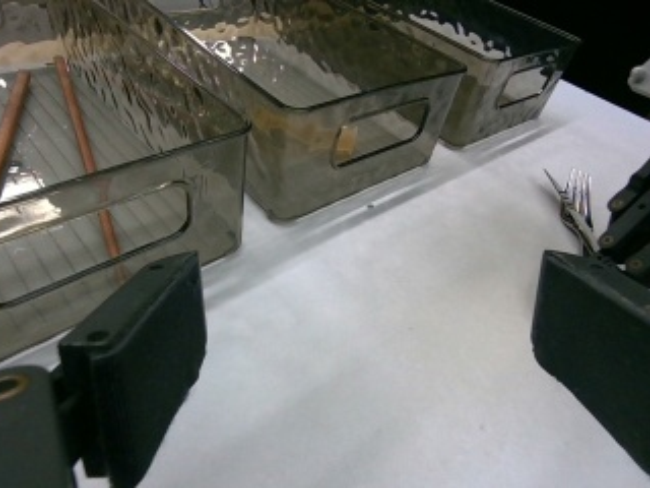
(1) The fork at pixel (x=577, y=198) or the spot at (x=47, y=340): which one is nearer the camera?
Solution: The spot at (x=47, y=340).
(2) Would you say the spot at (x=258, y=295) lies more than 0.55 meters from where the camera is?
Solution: No.
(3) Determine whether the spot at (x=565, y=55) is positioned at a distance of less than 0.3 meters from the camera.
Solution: No.
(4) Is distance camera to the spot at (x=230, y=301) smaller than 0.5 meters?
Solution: Yes.
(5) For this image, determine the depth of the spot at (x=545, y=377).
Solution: 0.215 meters.
